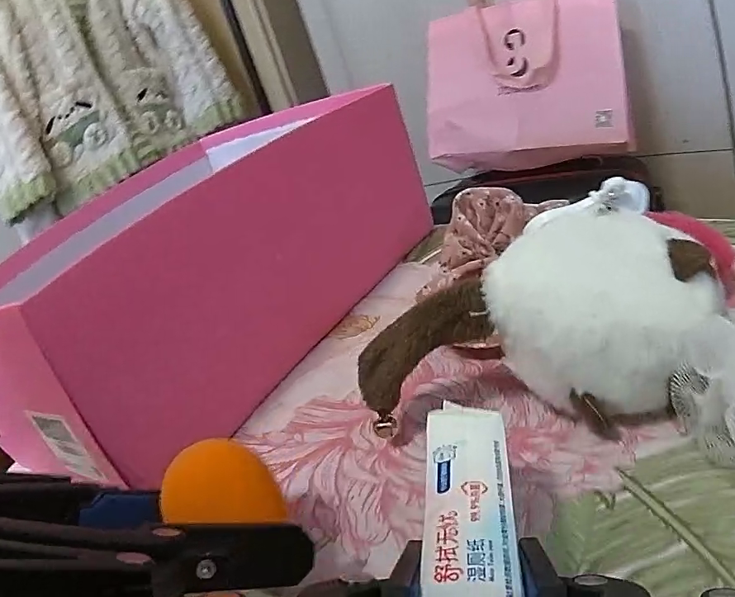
Between the spot at (26, 221) and the spot at (133, 195), the one lying at greater depth is the spot at (26, 221).
Between the spot at (360, 291) and the spot at (616, 324), the greater distance from the camera belongs to the spot at (360, 291).
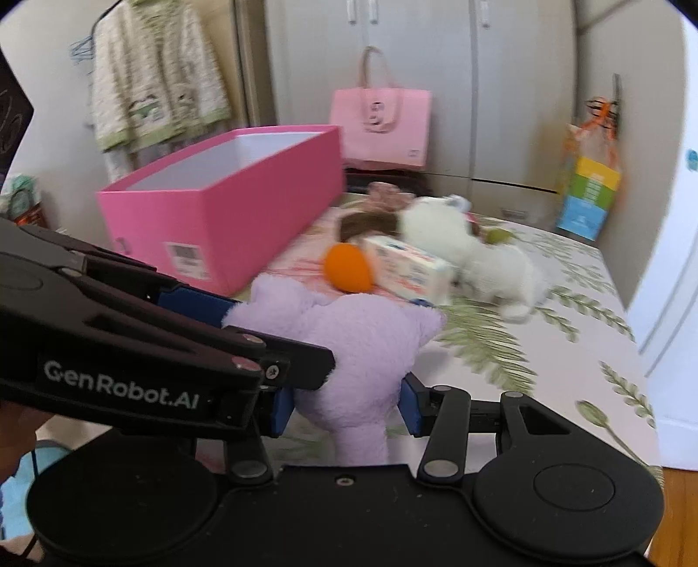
Between the spot at (139, 132) and the spot at (467, 365), the one lying at greater depth is the spot at (139, 132).
Between the spot at (230, 407) and the spot at (325, 133), the greater distance from the camera belongs to the spot at (325, 133).
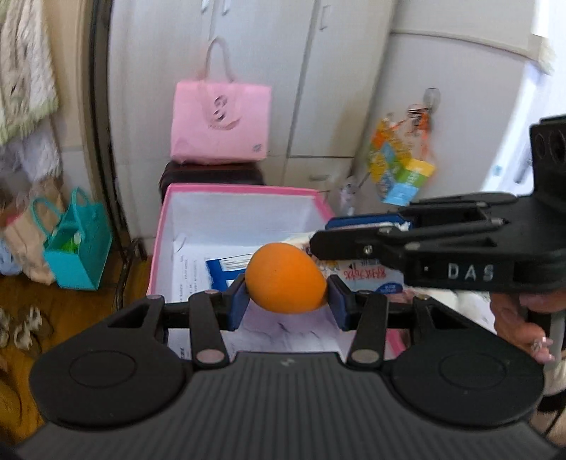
Between the spot at (104, 89) and the spot at (387, 28), the one lying at greater depth is the spot at (387, 28).
Between the spot at (417, 90) and the spot at (494, 167), the greater distance from the camera belongs to the spot at (417, 90).
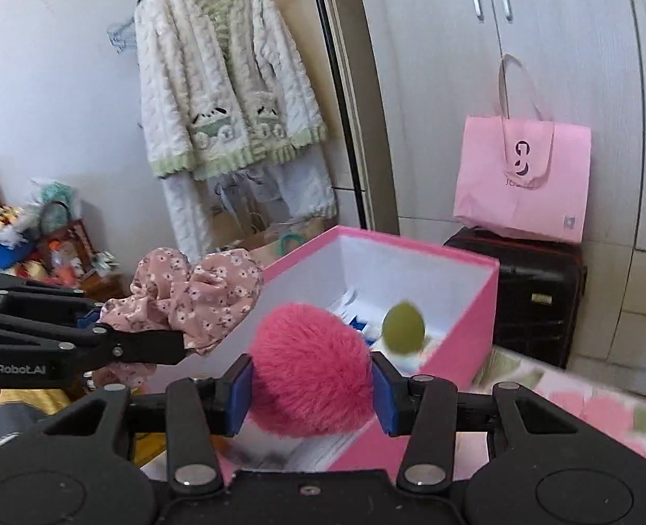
Between the spot at (168, 79) and the spot at (71, 174), the one lying at greater depth is the spot at (71, 174).
Between the spot at (442, 172) and the spot at (425, 13), the greater distance from the camera belongs to the spot at (442, 172).
